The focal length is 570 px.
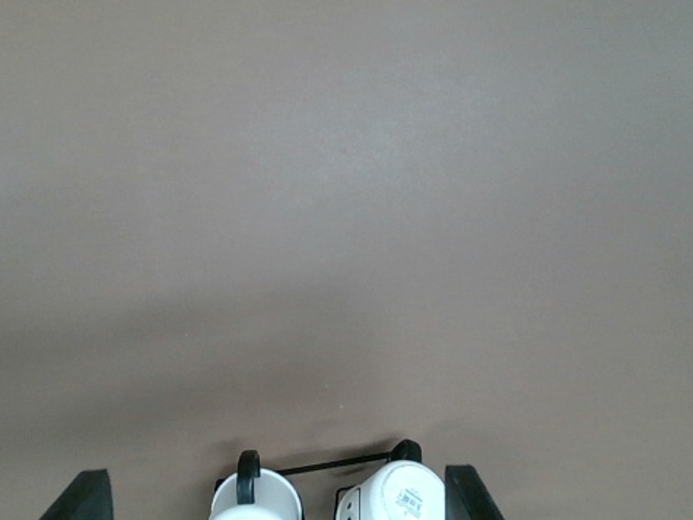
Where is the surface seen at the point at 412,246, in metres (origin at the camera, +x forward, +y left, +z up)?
(0.633, -0.072, 0.015)

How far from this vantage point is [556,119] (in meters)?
0.631

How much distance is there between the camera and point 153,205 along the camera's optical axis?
0.604m

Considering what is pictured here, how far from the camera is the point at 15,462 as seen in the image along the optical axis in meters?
0.621

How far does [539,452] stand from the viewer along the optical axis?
26.48 inches

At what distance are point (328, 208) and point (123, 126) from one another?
237mm

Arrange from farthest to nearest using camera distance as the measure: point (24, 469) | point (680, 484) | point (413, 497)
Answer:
point (680, 484) > point (24, 469) > point (413, 497)

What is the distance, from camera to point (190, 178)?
1.983 feet

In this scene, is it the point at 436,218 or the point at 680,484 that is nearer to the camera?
the point at 436,218

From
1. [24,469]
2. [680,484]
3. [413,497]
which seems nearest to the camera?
[413,497]

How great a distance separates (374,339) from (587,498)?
1.077 ft

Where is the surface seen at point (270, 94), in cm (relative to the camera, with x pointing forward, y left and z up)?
(60.2, 8.1, 17.7)

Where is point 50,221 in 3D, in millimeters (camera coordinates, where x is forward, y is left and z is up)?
(596, 322, 42)

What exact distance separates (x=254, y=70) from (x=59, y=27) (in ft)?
0.683

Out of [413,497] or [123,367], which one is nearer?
[413,497]

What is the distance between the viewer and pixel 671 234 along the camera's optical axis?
0.656 m

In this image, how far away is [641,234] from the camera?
0.653 metres

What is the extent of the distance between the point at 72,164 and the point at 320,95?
27.6 centimetres

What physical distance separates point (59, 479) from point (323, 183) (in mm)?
456

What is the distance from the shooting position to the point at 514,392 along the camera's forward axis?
0.662 m

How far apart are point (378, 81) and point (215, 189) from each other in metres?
0.210

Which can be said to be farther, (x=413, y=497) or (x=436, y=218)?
(x=436, y=218)

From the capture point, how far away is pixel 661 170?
0.647m
